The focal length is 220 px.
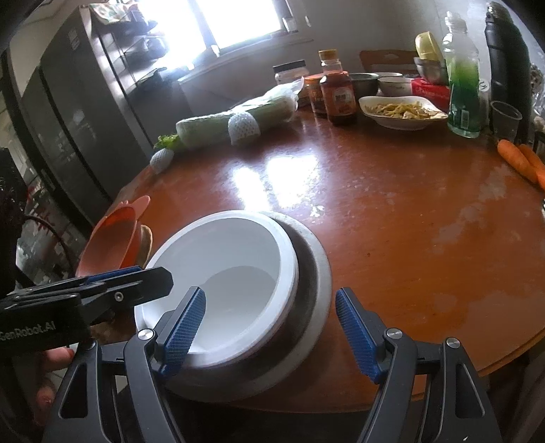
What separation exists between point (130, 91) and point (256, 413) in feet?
4.064

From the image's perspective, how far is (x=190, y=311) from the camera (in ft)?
0.303

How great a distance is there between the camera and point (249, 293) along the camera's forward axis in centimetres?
15.4

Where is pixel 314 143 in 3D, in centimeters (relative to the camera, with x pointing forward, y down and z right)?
(34.9, -13.3, 7.1)

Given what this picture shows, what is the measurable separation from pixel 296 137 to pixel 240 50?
121.7 centimetres

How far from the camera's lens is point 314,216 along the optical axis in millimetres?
222

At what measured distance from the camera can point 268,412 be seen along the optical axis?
0.101m

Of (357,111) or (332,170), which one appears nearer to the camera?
(332,170)

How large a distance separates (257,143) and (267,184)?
0.554 feet

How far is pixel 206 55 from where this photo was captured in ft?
3.638

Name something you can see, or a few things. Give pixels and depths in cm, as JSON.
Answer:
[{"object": "white bowl", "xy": [234, 252], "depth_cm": 16.7}, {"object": "grey dish", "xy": [315, 273], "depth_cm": 11.6}]

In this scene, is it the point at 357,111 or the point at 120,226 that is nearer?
the point at 120,226

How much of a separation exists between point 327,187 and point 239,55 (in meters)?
1.384

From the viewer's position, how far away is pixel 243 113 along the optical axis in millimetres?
388

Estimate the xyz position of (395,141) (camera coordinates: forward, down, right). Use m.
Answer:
(0.287, -0.128, 0.193)

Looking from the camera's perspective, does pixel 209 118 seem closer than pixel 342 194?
No

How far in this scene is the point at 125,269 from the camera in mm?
136

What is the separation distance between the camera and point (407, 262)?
5.91 inches
